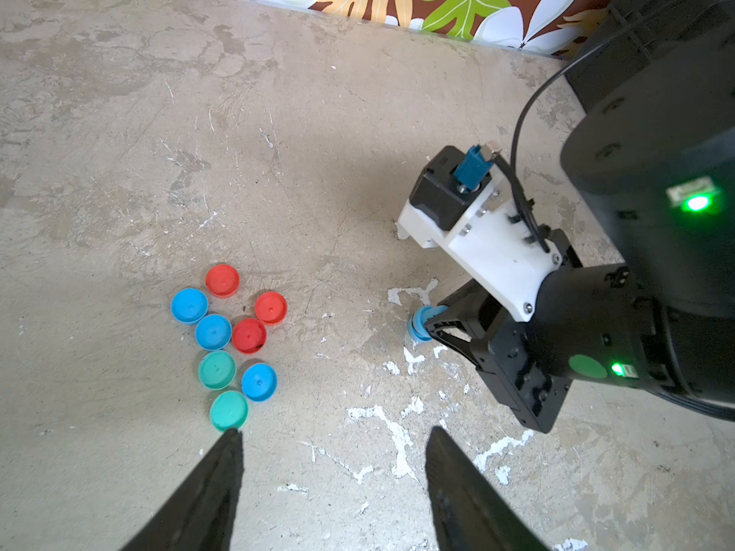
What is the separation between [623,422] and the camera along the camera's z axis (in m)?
0.35

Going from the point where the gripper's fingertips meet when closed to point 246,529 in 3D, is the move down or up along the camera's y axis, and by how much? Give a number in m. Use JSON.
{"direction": "down", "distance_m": 0.108}

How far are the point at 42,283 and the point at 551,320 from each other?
33.1 cm

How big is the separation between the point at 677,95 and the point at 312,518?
0.888ft

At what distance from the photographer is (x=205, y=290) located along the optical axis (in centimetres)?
24.0

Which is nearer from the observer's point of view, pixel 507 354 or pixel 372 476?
pixel 507 354

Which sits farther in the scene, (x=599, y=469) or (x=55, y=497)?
(x=599, y=469)

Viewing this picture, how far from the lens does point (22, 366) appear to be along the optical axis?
0.18 metres

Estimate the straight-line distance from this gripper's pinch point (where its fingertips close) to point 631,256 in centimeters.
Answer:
11.0

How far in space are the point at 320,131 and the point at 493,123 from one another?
0.27 meters

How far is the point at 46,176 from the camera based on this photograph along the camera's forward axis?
0.23 m

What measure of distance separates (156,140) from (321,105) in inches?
7.17

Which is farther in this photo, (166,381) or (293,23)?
(293,23)

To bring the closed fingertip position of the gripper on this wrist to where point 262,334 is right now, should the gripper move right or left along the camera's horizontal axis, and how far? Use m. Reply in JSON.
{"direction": "left", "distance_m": 0.075}

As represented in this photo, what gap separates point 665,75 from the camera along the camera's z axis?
0.342 ft

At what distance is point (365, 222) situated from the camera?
32.2cm

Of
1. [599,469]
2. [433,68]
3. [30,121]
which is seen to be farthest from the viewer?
[433,68]

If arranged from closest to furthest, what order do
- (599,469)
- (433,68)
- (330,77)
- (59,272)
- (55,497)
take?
(55,497) → (59,272) → (599,469) → (330,77) → (433,68)

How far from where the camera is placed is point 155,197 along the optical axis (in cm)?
25.2

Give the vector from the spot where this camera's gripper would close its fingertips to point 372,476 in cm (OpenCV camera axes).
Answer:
(1.2, 9.5, 14.4)

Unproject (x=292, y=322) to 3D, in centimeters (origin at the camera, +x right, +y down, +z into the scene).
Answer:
(-6.4, 3.7, 25.8)

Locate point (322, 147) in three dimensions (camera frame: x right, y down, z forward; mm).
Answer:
(-51, -133, 337)

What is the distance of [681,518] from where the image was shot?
0.33 meters

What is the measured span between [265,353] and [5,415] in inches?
6.34

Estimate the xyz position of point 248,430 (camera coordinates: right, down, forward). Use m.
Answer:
(-0.087, 0.105, 0.219)

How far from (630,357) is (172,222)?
0.31m

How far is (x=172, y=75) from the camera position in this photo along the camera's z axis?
30.1 centimetres
